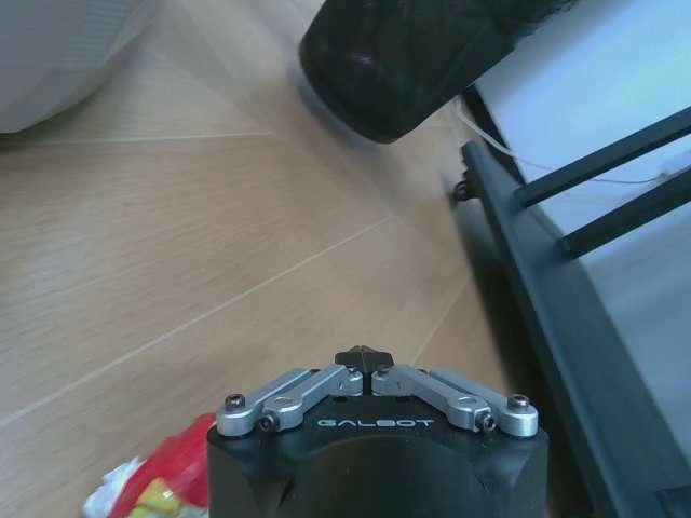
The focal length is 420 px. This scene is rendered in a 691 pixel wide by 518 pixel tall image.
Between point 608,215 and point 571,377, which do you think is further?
point 608,215

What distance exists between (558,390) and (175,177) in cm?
46.9

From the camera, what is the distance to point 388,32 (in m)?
0.466

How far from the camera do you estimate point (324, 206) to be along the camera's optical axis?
1.518ft

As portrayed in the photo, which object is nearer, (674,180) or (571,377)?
(571,377)

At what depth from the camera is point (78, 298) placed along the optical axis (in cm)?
23.1

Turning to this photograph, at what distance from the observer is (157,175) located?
31.5 centimetres

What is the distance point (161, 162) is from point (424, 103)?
328mm

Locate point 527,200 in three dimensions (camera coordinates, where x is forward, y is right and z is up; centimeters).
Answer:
(78.9, 35.0, 11.7)

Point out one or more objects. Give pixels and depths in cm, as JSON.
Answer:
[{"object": "red-and-white wrapper", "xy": [163, 487], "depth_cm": 17.5}, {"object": "bin", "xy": [410, 55], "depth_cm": 47.3}]

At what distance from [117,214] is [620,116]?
4.019 ft

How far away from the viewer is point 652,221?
92.0 cm

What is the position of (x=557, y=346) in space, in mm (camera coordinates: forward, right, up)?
(520, 269, -104)

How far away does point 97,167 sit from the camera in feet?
0.925

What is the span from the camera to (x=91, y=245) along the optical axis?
252 millimetres

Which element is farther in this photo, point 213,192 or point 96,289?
point 213,192

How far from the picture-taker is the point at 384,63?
1.598ft

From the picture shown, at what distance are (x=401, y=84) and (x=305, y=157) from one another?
0.144 meters
